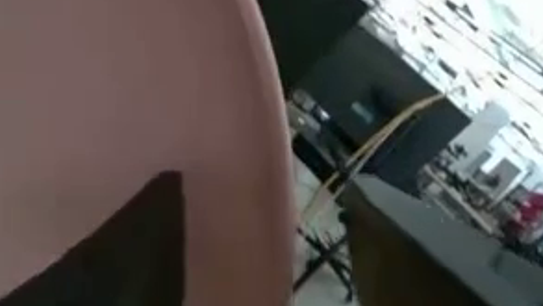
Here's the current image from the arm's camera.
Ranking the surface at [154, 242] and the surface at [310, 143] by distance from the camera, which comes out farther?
the surface at [310, 143]
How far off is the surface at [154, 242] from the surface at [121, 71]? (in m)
approx. 0.05 m
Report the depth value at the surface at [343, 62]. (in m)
approx. 2.96 m
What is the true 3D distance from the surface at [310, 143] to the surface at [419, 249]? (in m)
approx. 2.73 m
